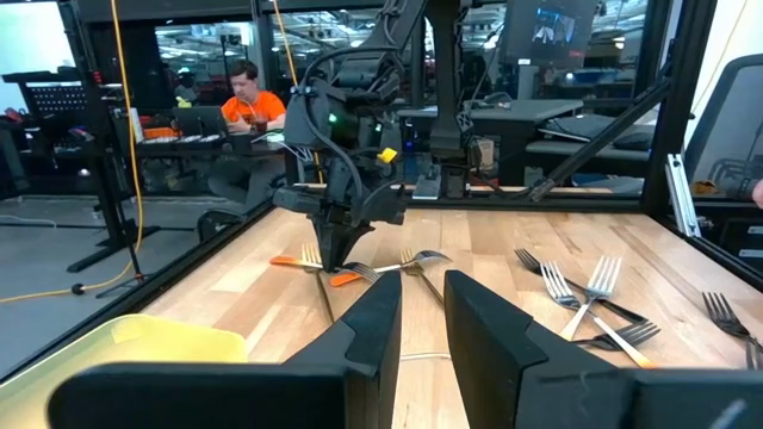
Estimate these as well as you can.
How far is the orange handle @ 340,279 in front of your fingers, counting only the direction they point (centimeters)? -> That'd be 34.1 cm.
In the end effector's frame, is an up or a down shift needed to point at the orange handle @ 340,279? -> The gripper should go down.
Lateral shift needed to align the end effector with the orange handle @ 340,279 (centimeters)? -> Should be 6.8 cm left.
